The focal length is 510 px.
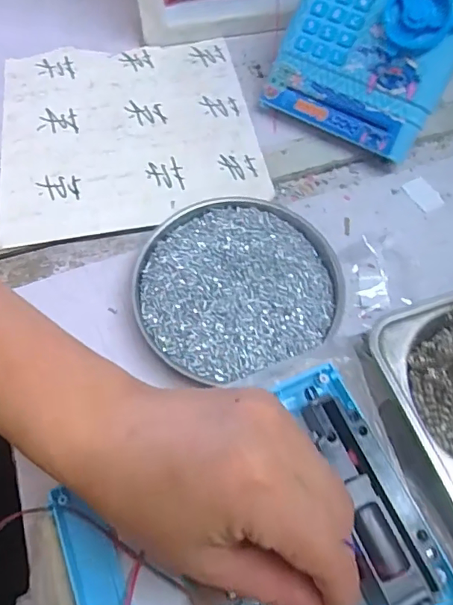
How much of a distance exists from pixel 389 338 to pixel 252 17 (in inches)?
13.56

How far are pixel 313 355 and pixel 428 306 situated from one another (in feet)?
0.254

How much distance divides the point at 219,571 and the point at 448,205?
311 millimetres

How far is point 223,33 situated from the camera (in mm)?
472

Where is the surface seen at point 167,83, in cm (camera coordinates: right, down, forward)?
(-5.5, -20.3, 44.9)

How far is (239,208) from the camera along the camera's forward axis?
0.365 metres

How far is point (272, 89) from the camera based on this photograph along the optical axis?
1.339 feet

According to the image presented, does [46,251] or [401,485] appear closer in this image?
[401,485]

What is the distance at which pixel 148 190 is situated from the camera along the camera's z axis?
1.273 feet

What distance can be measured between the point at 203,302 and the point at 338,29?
244mm

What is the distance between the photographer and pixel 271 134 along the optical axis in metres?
0.419

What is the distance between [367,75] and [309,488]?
12.35 inches

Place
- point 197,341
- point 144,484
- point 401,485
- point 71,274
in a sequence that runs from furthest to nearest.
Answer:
point 71,274, point 197,341, point 401,485, point 144,484

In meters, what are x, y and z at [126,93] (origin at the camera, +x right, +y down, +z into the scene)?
(-0.090, -0.188, 0.438)

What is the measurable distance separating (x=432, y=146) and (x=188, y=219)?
22.0 cm

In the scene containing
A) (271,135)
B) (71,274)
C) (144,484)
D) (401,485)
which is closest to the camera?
(144,484)

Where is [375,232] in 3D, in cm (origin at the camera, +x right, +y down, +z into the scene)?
(11.3, -5.4, 38.5)

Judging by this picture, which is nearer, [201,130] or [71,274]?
[71,274]

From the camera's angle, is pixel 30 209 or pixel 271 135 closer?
pixel 30 209

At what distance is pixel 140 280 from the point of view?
344mm

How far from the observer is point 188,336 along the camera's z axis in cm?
32.7

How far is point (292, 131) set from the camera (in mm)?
418

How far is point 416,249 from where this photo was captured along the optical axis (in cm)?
37.9
